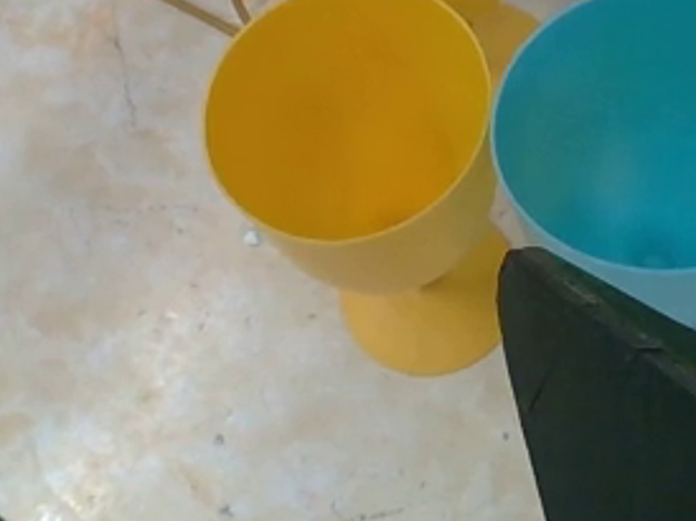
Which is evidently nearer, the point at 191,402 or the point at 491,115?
the point at 491,115

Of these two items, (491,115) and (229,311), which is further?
(229,311)

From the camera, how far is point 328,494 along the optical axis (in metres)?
0.408

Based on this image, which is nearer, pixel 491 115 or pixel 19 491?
pixel 491 115

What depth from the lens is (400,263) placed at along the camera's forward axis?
0.282 m

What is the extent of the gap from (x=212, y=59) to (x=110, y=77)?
0.057 meters

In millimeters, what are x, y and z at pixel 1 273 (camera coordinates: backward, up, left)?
(-479, -7, 171)

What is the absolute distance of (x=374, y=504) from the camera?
0.403 m

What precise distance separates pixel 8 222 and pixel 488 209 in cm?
28.8

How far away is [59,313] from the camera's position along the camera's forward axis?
1.520 ft

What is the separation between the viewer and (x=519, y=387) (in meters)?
0.150

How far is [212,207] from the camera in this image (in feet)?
1.519

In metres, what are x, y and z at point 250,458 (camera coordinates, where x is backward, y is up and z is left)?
(-0.420, -0.080, 0.041)

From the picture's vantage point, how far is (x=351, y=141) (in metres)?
0.341

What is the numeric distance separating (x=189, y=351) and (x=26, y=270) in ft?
0.324

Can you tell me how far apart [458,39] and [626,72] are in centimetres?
4.9

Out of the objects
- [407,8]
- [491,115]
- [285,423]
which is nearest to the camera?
[491,115]

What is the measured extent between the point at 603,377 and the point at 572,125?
7.39 inches

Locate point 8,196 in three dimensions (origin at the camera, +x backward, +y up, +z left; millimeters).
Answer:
(-493, 32, 173)

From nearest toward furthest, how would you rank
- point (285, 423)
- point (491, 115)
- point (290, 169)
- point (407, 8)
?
1. point (491, 115)
2. point (407, 8)
3. point (290, 169)
4. point (285, 423)

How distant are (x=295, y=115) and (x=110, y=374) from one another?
0.185m

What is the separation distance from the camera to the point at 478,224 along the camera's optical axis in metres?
0.292

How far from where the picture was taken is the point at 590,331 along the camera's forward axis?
12.2 centimetres
